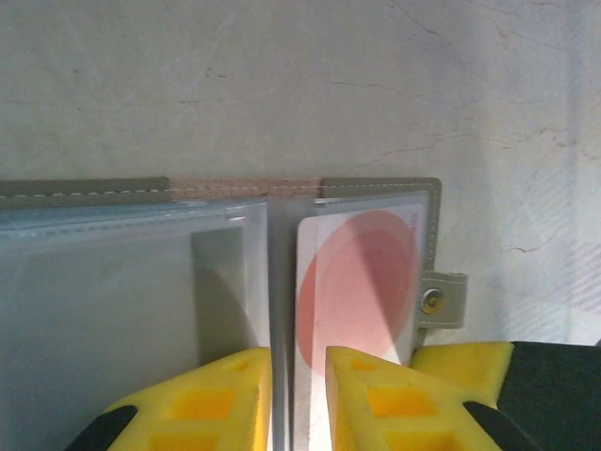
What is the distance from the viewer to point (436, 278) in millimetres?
134

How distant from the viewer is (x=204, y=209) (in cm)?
8.1

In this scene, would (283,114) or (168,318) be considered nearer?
(168,318)

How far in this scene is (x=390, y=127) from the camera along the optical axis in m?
0.131

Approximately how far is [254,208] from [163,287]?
2.7cm

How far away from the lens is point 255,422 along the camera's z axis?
6.3 cm

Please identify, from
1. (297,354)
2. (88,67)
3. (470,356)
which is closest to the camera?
(88,67)

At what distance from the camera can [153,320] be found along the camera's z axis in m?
0.075

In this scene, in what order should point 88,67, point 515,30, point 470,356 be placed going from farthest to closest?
point 515,30
point 470,356
point 88,67

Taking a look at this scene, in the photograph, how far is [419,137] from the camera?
14.1cm

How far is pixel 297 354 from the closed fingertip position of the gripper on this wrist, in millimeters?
6

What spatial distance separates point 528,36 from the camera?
0.185 metres

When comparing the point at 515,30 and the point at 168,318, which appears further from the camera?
the point at 515,30

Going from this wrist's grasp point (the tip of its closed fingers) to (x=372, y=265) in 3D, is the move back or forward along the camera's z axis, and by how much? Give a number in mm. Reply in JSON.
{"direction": "forward", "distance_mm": 20}

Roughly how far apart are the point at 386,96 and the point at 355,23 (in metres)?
0.026

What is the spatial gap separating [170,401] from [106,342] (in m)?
0.017

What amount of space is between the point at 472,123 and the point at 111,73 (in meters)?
0.146

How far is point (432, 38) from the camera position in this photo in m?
0.140

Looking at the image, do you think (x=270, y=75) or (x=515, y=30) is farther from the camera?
(x=515, y=30)

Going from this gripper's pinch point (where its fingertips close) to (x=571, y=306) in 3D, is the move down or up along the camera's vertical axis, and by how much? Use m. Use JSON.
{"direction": "down", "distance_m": 0.023}

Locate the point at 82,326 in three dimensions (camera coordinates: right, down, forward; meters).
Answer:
(-0.039, 0.018, 0.068)

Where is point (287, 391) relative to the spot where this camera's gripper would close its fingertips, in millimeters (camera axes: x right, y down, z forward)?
(-3, 9, 7)

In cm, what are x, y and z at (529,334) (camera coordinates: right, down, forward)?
(14.5, 6.6, 22.6)

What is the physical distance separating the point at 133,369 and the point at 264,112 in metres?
0.070

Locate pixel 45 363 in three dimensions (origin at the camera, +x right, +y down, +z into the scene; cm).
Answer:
(-4.4, 2.4, 6.5)

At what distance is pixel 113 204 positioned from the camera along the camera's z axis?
8.1 cm
